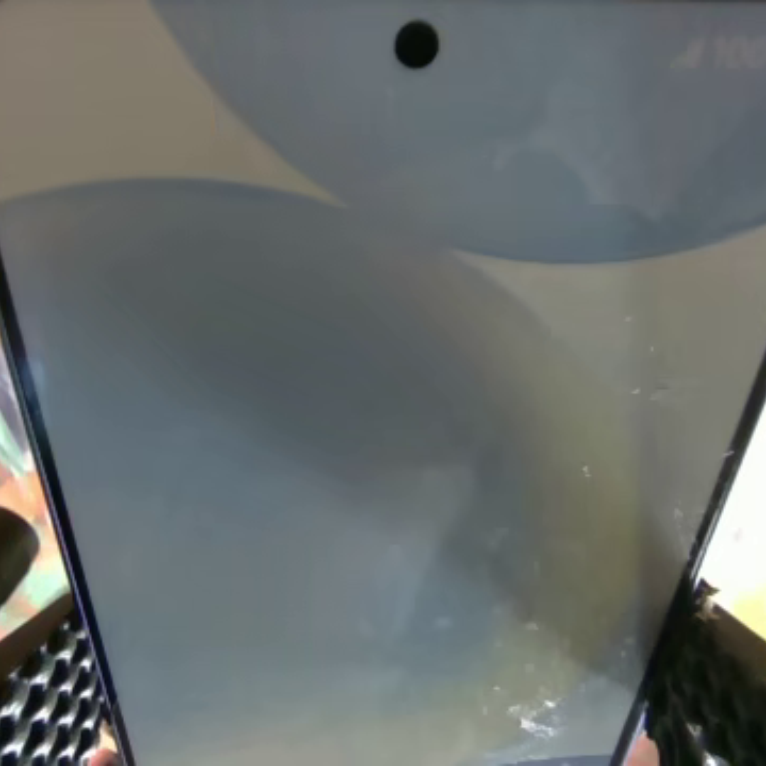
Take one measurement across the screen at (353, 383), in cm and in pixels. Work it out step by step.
Physical size ≈ 6.6 cm
Edges: (30, 383), (752, 383)
Apparent size = 752 − 30 = 722 px
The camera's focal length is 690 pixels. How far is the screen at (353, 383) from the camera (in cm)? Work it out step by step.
Distance = focal length × physical size ÷ apparent size = 690 × 6.6 ÷ 722 = 6.3 cm
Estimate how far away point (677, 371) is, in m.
0.062
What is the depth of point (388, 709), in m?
0.086
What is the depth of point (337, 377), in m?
0.064
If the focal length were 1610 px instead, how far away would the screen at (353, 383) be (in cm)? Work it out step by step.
Distance = focal length × physical size ÷ apparent size = 1610 × 6.6 ÷ 722 = 14.7 cm
